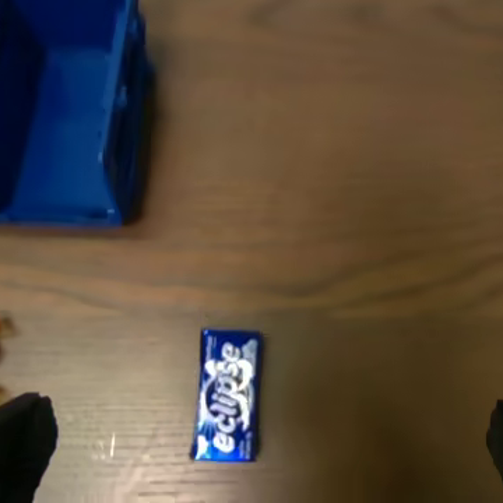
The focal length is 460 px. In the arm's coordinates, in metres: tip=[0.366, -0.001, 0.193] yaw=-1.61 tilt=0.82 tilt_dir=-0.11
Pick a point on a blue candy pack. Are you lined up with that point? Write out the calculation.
Blue candy pack: pixel (225, 433)
Spot straight below the gripper: (258, 402)
Offset right in the image: about -0.018 m
Offset up in the image: about -0.018 m
Image right, in the arm's axes = (cos(yaw), sin(yaw)) = (cos(-1.61), sin(-1.61)) = (-0.039, -0.999)
Image up, in the arm's axes = (-sin(yaw), cos(yaw)) = (0.999, -0.039)
Move = offset right * image right + offset up * image up = -0.018 * (-0.039, -0.999) + (-0.018) * (0.999, -0.039) = (-0.017, 0.019) m
New position = tip + move = (0.366, -0.001) + (-0.017, 0.019) = (0.349, 0.018) m
Distance to move = sqrt((-0.017)^2 + 0.019^2) = 0.025 m
Lined up (within 0.02 m)? 0.025 >= 0.02, so no
